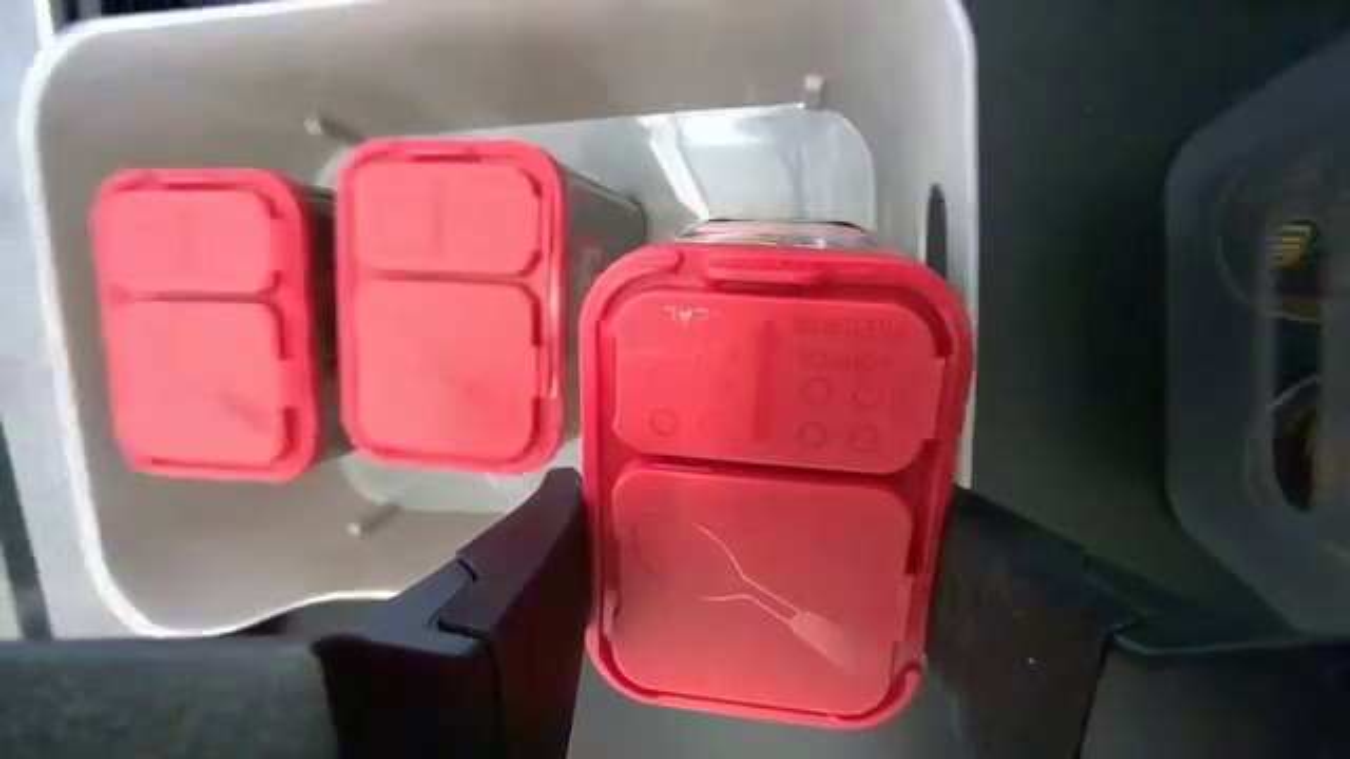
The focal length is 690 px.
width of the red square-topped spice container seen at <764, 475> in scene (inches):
1.8
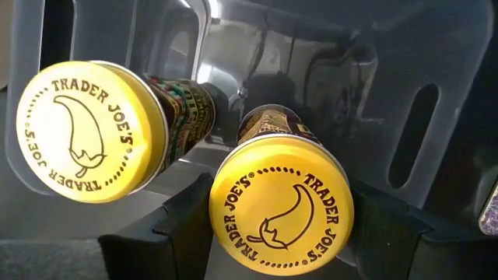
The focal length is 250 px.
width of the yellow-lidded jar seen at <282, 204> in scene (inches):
1.9
